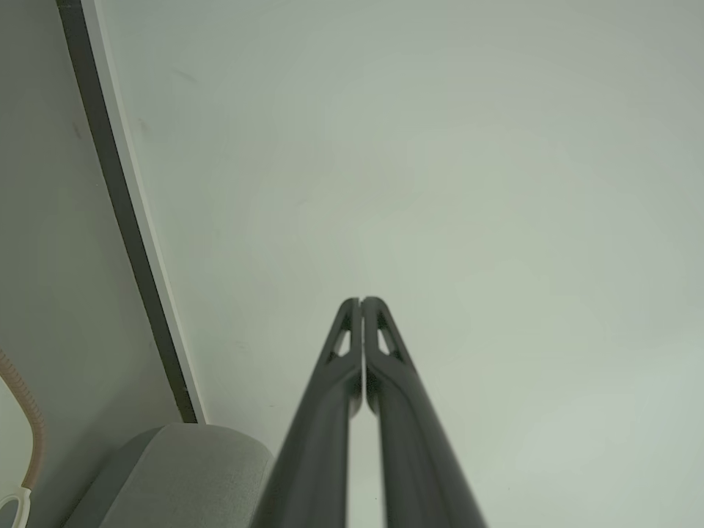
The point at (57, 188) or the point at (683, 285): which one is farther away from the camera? Of the two, the point at (57, 188) and the point at (683, 285), the farther is the point at (683, 285).
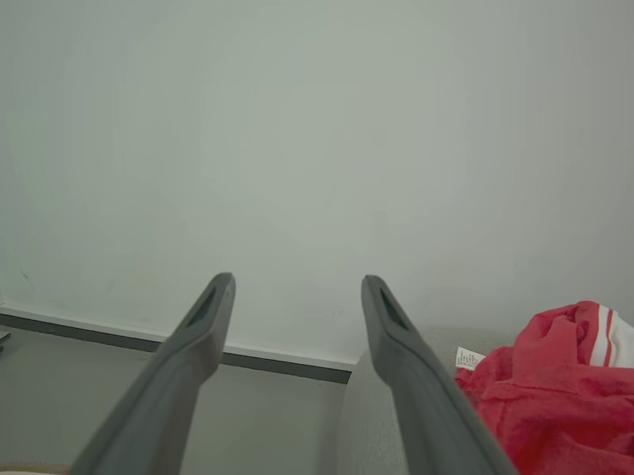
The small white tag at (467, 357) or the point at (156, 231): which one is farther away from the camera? Of the two, the small white tag at (467, 357) and the point at (156, 231), the farther is the point at (156, 231).
